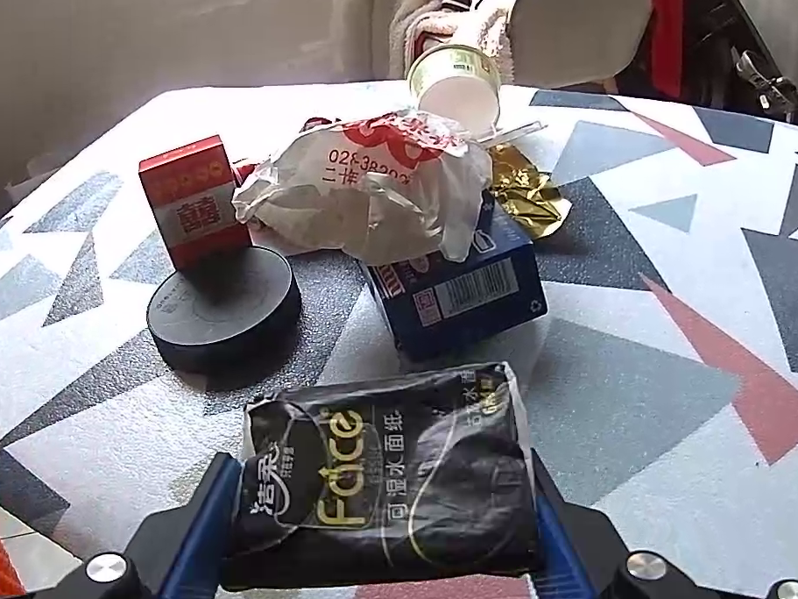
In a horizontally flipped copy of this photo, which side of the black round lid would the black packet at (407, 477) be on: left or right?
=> Left
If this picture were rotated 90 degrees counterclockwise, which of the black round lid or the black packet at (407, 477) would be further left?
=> The black round lid
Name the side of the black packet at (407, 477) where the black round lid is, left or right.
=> Left
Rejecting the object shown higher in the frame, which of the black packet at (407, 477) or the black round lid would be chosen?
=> The black packet
